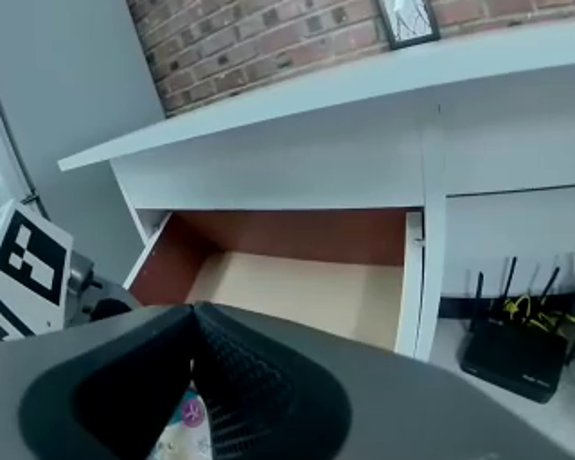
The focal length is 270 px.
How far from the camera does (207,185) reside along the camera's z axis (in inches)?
8.98

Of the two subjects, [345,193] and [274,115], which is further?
[345,193]

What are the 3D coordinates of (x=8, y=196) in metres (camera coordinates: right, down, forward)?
(-0.597, -0.045, 0.383)

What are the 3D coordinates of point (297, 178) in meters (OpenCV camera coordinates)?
(0.008, -0.035, 0.193)

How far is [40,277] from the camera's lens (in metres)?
0.122

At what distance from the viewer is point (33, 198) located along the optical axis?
16.48 inches

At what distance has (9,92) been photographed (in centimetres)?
32.6

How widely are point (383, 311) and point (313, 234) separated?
10.5cm

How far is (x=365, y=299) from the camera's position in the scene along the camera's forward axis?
0.983 ft

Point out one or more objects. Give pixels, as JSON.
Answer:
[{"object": "pale slip", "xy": [185, 428]}, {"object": "black router", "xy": [514, 353]}]

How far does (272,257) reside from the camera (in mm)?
369

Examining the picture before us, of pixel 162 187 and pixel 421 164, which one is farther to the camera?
pixel 162 187

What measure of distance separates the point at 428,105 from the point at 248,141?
0.115 meters

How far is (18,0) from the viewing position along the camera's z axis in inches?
10.89

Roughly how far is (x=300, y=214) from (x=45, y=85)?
658 millimetres

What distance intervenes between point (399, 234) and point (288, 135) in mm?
146

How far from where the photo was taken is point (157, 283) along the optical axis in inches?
12.91

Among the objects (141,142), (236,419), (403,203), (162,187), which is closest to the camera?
(236,419)
